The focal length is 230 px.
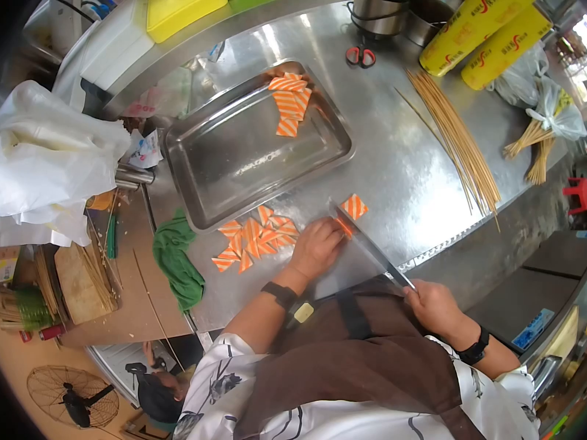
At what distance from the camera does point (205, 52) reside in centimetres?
47.7

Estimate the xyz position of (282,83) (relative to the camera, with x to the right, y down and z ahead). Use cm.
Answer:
(-2.8, -30.5, 44.2)

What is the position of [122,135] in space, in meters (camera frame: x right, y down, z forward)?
(-0.286, -0.136, 0.274)

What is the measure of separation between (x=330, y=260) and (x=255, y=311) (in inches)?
6.85

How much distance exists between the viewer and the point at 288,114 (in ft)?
1.462

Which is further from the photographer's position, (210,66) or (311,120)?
(210,66)

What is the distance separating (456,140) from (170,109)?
28.72 inches

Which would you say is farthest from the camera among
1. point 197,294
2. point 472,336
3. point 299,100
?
point 197,294

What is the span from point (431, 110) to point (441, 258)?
1.076 meters

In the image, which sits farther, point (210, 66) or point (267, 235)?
point (210, 66)

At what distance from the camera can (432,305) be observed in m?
0.280

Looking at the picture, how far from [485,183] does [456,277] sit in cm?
108.7

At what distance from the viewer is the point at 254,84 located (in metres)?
0.478

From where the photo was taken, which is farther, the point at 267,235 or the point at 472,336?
the point at 267,235

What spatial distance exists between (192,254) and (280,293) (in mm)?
253

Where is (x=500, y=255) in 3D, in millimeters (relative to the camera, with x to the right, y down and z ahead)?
(1500, 279, 1107)

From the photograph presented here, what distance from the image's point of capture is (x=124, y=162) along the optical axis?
435 millimetres

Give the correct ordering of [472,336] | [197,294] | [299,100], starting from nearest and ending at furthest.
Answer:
[472,336] → [299,100] → [197,294]

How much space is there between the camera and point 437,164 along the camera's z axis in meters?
0.430

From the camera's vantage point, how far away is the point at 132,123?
0.440 metres

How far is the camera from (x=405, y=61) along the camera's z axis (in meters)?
0.584

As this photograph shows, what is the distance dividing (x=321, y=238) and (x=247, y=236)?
16.5cm

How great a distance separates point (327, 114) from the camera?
0.448 m
